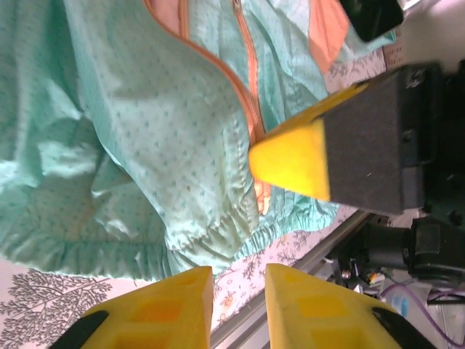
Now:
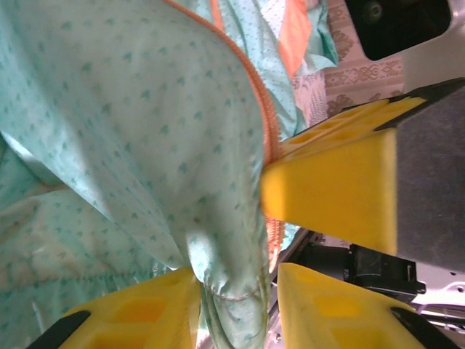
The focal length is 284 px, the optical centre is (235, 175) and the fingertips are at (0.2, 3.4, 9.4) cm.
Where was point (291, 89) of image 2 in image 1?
[325, 78]
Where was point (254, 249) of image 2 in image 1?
[236, 199]
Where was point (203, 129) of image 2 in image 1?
[196, 132]
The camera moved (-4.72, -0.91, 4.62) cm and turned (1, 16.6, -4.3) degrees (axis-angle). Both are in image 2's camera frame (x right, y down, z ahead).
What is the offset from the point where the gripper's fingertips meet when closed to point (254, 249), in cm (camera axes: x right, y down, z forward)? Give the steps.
Same point in image 1: (236, 199)
Lens distortion: small
With the camera's turn undone = (236, 199) rotated by (-1, -16.6, 4.3) degrees = (149, 202)
Parallax in x = 149 − 254 = -105 px
Pixels from centre = 149 − 235 = -86 px
Depth = (focal length × move right − pixels from centre × move ahead) ÷ parallax = (284 × (-4.72) − (-86) × 4.62) ÷ (-105) = (-1340.48 − (-397.32)) ÷ (-105) = -943.16 ÷ (-105) = 9.0 cm
Right of the camera = (x − centre x) × depth ÷ focal length = (254 − 235) × 9.0 ÷ 284 = 0.6 cm
Down from the camera = (y − centre y) × depth ÷ focal length = (249 − 175) × 9.0 ÷ 284 = 2.3 cm
From the fingertips = (right, down, depth) − fingertips = (0.6, 2.3, 9.0) − (0.2, 3.4, 9.4) = (0.4, -1.1, -0.4) cm
Between the fingers? maybe
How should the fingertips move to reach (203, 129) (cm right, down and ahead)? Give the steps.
Same point in image 1: (196, 132)
Lens distortion: small
With the camera's turn undone = (196, 132) rotated by (-1, -16.6, 4.3) degrees = (110, 127)
Parallax in x = 110 − 203 = -93 px
Pixels from centre = 110 − 235 = -125 px
Depth = (focal length × move right − pixels from centre × move ahead) ÷ parallax = (284 × (-4.72) − (-125) × 4.62) ÷ (-93) = (-1340.48 − (-577.5)) ÷ (-93) = -762.98 ÷ (-93) = 8.2 cm
Right of the camera = (x − centre x) × depth ÷ focal length = (203 − 235) × 8.2 ÷ 284 = -0.9 cm
Down from the camera = (y − centre y) × depth ÷ focal length = (129 − 175) × 8.2 ÷ 284 = -1.3 cm
From the fingertips = (right, down, depth) − fingertips = (-0.9, -1.3, 8.2) − (0.2, 3.4, 9.4) = (-1.1, -4.7, -1.2) cm
Between the fingers? no
